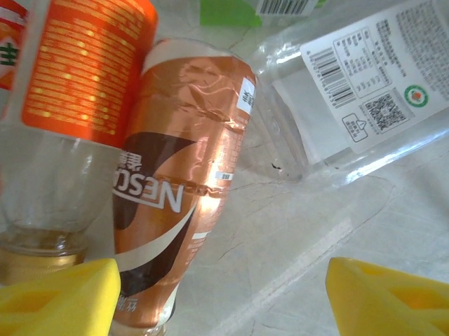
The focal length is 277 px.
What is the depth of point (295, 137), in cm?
18.2
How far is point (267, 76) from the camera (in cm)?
18.4
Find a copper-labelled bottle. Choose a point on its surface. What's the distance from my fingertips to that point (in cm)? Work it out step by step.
Where the fingertips would meet: at (222, 272), depth ≈ 9.3 cm
Copper-labelled bottle: at (184, 189), depth ≈ 12.0 cm
Forward = object depth - fingertip depth = 12.0 - 9.3 = 2.7 cm
Right of the fingertips ≈ -1.7 cm
Down from the fingertips ≈ -2.6 cm
Distance = √(forward² + right² + down²) = √(2.7² + (-1.7)² + (-2.6)²) = 4.1 cm
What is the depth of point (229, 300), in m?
0.171
